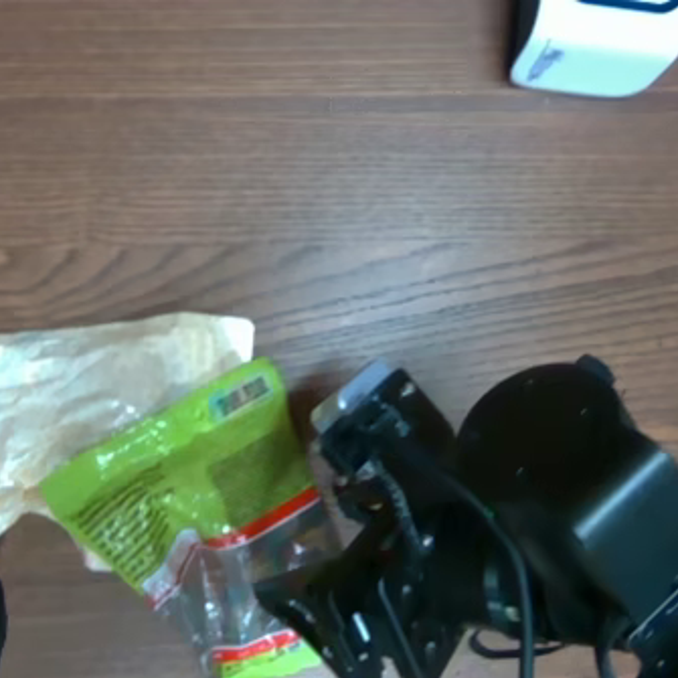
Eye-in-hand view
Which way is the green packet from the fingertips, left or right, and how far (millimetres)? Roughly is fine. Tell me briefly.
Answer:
83 mm to the left to line up with the green packet.
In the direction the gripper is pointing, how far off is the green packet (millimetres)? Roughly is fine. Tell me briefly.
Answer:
Approx. 217 mm.
